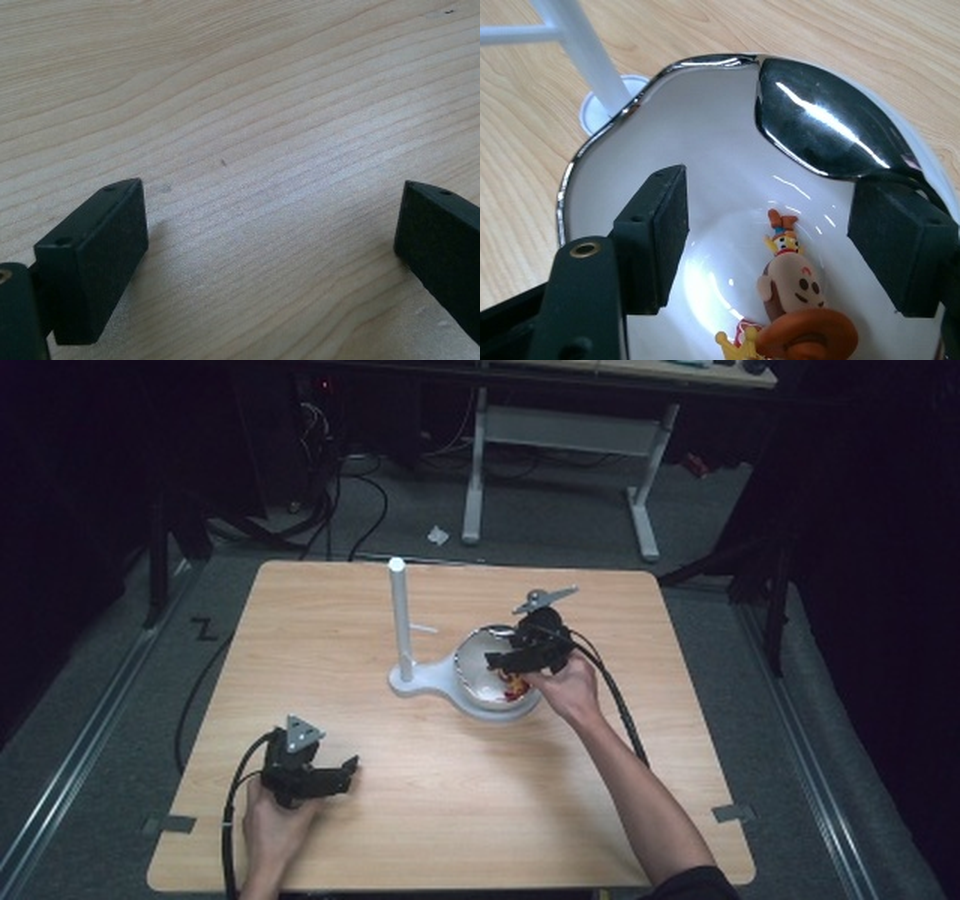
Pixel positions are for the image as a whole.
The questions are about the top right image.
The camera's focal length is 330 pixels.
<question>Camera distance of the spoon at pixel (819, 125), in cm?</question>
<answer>8 cm.</answer>
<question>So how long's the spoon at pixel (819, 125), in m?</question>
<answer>0.04 m.</answer>
